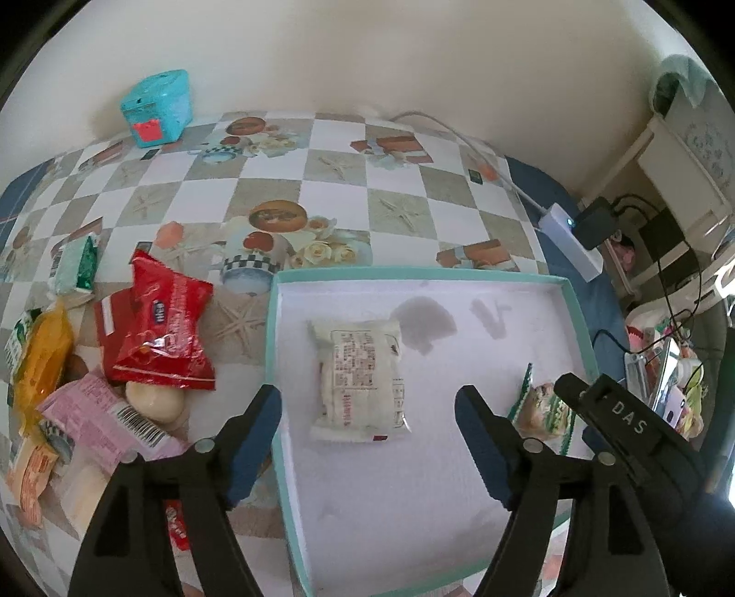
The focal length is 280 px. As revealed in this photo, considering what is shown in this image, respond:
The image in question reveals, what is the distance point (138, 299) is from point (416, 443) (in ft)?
0.679

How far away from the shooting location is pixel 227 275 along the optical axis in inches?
8.00

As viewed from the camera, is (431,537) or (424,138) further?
(424,138)

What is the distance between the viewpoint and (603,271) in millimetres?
338

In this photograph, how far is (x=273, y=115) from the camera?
293 millimetres

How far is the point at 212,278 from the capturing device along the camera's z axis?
0.654 ft

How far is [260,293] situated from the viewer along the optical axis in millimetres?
204

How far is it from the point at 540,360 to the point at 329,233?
0.233m

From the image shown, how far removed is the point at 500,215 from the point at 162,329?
356 millimetres

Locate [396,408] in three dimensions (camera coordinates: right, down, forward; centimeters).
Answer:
(1.9, 5.8, 17.0)

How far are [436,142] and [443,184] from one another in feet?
0.288

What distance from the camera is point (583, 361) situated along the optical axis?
0.757 feet

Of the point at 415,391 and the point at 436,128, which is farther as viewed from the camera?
the point at 436,128

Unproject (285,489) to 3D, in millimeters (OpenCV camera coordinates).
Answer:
(-45, 97, 133)

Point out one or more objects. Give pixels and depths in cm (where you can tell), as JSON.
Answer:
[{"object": "small green-and-white packet", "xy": [78, 261]}, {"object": "pink packet", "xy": [106, 427]}, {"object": "checked tablecloth", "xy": [404, 211], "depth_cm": 26.8}, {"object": "orange packet", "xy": [42, 358]}, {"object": "red foil packet", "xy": [166, 325], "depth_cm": 13.1}]

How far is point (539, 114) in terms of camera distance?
0.994 feet

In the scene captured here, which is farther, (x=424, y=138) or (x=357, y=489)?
(x=424, y=138)

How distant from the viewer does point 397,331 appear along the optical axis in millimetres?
211
